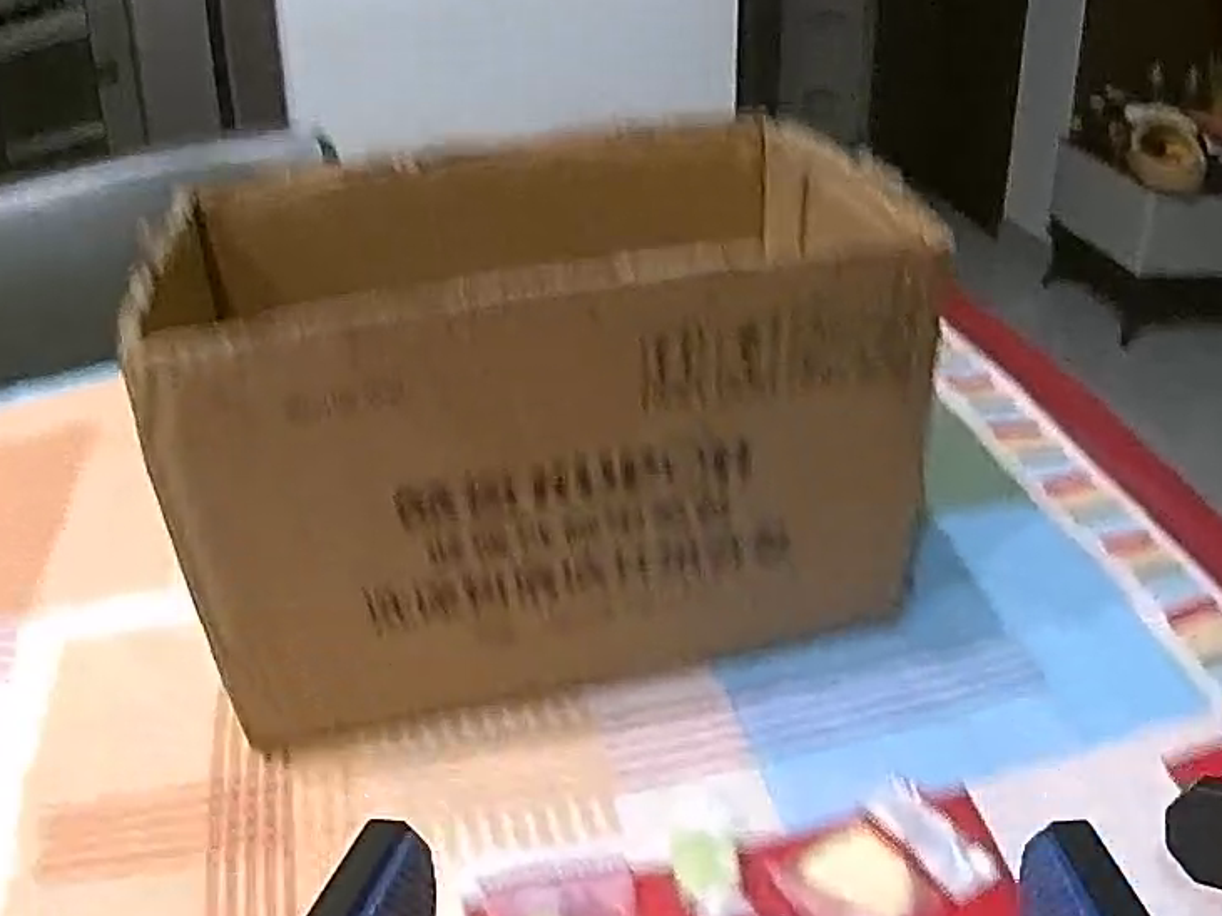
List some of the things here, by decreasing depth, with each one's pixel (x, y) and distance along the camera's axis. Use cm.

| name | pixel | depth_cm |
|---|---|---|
| wrapped candy | [958, 865] | 29.1 |
| brown cardboard box | [420, 433] | 26.1 |

